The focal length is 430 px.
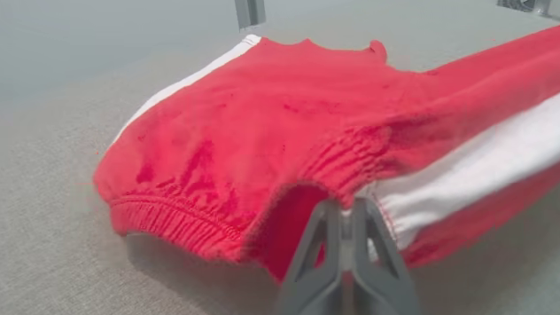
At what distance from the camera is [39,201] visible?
283mm

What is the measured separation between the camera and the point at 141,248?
24.3 centimetres

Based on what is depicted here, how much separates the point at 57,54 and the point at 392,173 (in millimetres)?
709

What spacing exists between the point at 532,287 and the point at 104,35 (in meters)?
0.710

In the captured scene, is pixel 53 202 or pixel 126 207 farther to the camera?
pixel 53 202

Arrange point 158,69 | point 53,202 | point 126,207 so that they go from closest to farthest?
point 126,207 < point 53,202 < point 158,69

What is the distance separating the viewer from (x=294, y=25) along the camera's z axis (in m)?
0.526

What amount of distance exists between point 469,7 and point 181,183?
497 mm

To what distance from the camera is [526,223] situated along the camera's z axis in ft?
0.783

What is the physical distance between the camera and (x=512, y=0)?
1.351 meters

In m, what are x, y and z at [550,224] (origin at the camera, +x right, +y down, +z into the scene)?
(0.160, 0.040, 0.237)

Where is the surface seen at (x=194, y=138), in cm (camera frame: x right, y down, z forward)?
(-4.4, -0.9, 23.9)

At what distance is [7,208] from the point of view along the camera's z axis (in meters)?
0.282

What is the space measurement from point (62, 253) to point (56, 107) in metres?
0.186

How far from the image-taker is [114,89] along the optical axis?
0.412m

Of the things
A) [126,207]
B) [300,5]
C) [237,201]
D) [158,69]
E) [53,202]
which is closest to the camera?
[237,201]

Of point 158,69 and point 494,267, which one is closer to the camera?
point 494,267

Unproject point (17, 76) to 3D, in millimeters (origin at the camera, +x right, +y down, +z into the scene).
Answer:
(-371, -114, 688)

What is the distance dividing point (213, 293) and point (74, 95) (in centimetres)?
27.0

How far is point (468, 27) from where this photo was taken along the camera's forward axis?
486 mm

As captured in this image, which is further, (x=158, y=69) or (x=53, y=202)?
(x=158, y=69)

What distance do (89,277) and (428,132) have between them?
0.187m

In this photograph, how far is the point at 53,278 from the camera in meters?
0.232
